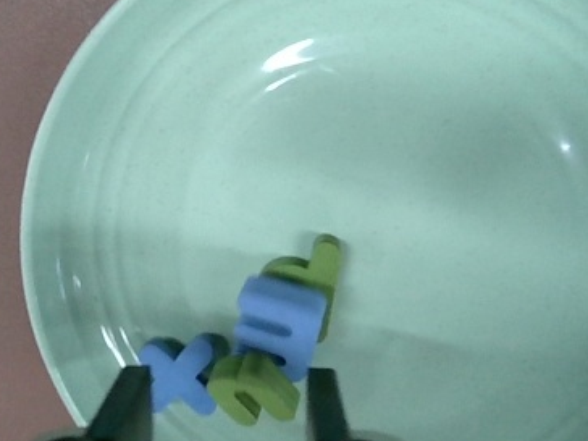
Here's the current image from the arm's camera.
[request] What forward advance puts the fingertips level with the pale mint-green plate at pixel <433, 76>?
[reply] 0.7 in
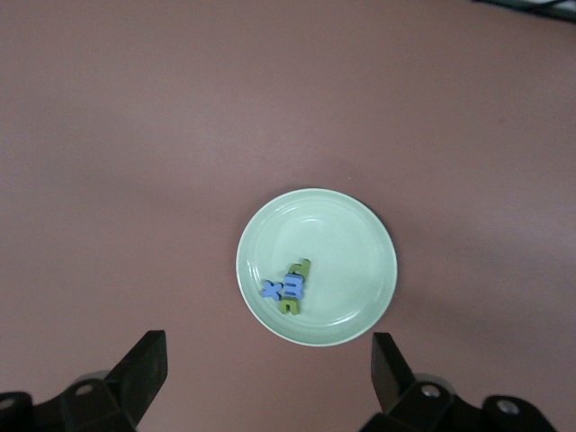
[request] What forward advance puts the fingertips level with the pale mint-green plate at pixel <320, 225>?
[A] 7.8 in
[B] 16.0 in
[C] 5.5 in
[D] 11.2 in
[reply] [D]
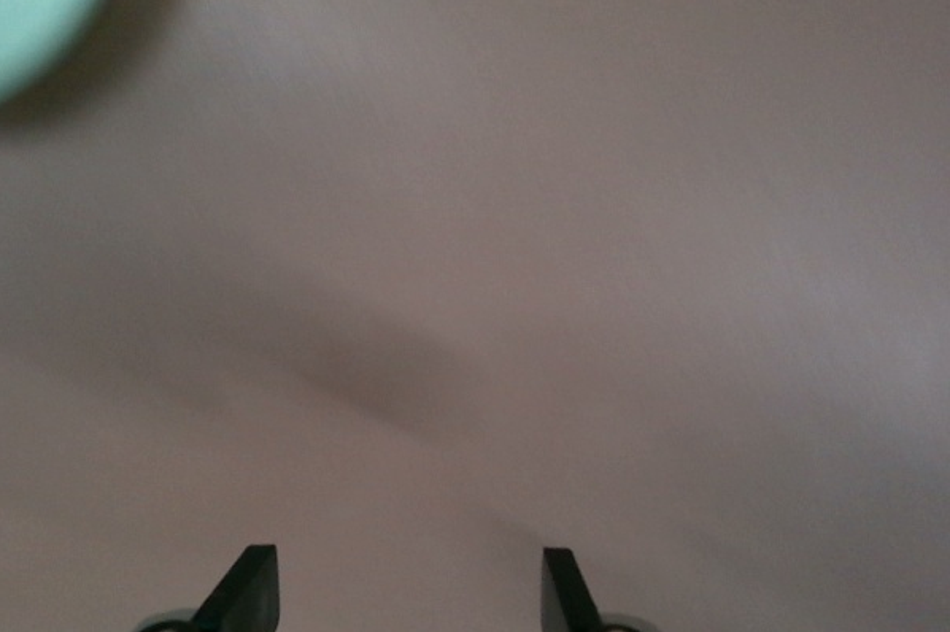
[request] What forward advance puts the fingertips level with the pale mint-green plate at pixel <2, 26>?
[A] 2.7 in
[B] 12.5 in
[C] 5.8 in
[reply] [A]
